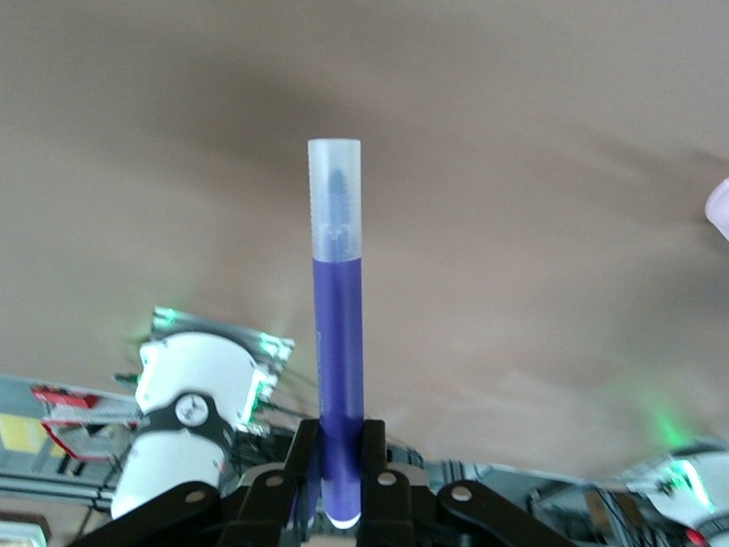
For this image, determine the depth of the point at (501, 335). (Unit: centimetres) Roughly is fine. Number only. 65
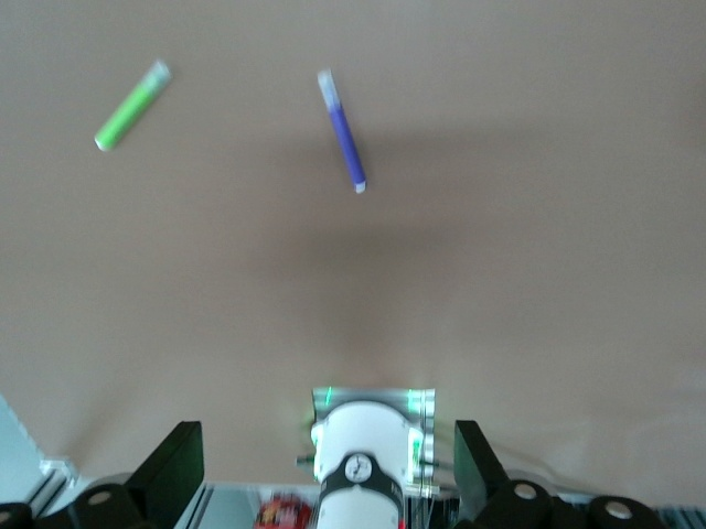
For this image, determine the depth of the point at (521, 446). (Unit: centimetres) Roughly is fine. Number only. 71
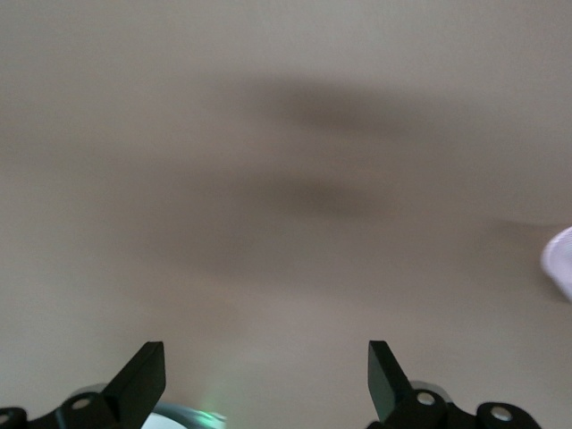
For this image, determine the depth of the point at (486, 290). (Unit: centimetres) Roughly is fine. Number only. 41
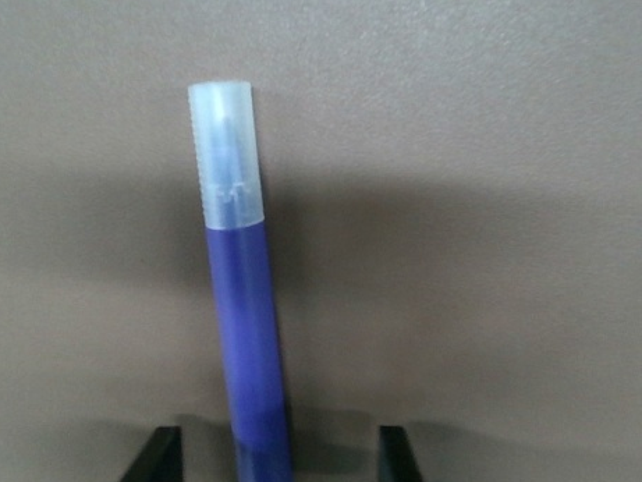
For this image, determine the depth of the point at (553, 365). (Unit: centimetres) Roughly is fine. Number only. 15
